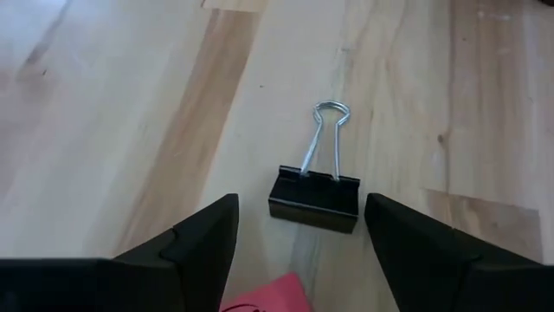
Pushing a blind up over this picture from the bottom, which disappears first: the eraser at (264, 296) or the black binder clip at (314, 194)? The eraser
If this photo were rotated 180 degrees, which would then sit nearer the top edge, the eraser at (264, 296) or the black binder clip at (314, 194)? The eraser
